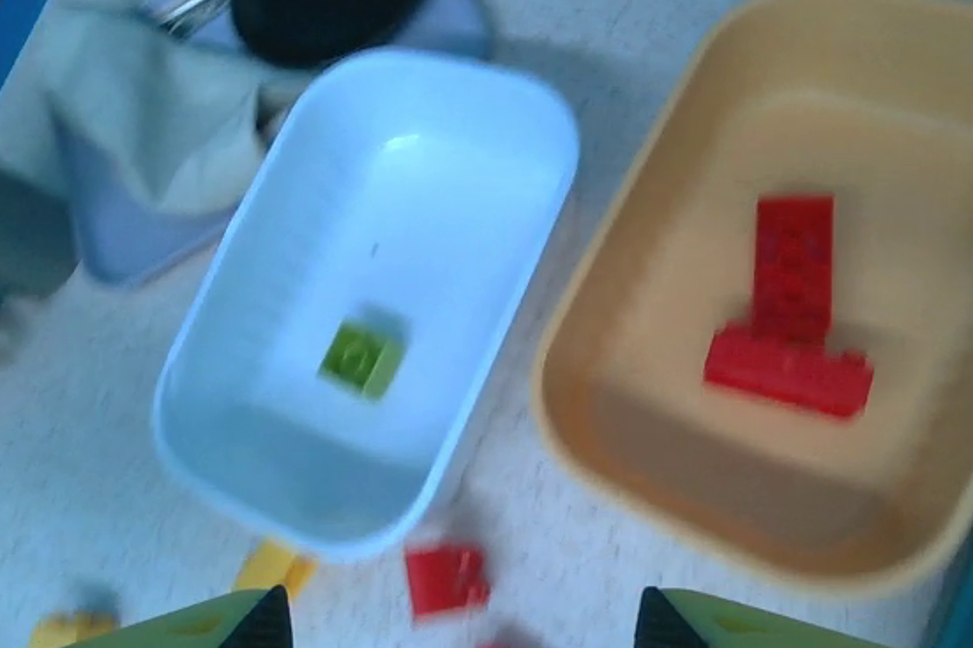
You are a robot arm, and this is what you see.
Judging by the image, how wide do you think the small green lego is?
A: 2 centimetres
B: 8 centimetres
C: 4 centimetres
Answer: C
